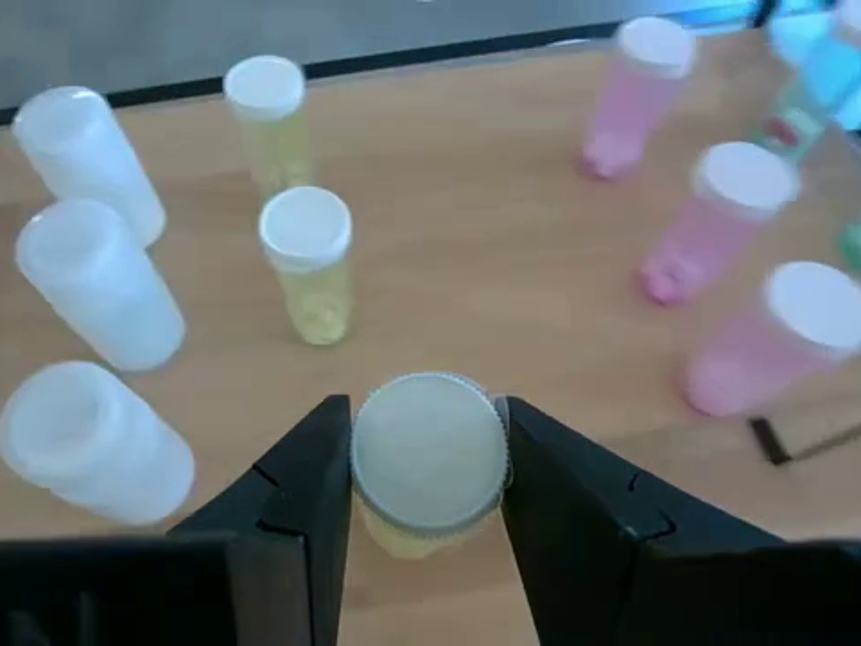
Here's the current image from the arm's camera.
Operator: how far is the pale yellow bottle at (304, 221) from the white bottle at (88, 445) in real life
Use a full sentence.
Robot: The actual distance between the white bottle at (88, 445) and the pale yellow bottle at (304, 221) is close to 0.084 m.
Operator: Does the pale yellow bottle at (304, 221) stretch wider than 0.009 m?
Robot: yes
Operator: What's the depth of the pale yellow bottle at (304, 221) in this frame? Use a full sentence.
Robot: The camera depth at the pale yellow bottle at (304, 221) is 0.172 m.
